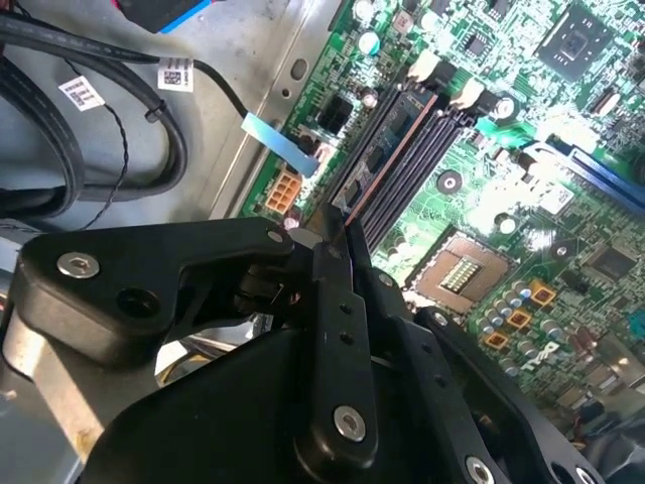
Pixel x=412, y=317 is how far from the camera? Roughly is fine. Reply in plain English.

The camera's distance to pixel x=412, y=317 comes out to 11cm.

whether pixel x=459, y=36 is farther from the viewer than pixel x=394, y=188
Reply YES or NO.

NO

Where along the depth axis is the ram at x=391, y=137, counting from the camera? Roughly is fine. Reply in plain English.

The estimated depth of the ram at x=391, y=137 from the camera is 17cm.

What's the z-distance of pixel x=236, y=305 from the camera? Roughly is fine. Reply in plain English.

From the lens, pixel x=236, y=305 is about 11cm away.

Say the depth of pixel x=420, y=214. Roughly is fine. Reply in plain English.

Measured from the camera, pixel x=420, y=214 is 20cm away.

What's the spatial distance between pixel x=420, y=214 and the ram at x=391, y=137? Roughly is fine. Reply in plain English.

Taking depth into account, pixel x=420, y=214 and the ram at x=391, y=137 are 4cm apart.

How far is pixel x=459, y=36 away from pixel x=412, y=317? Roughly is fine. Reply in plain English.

Measured point to point, pixel x=459, y=36 and pixel x=412, y=317 are 12cm apart.

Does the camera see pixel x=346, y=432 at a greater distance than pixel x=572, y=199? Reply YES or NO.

NO

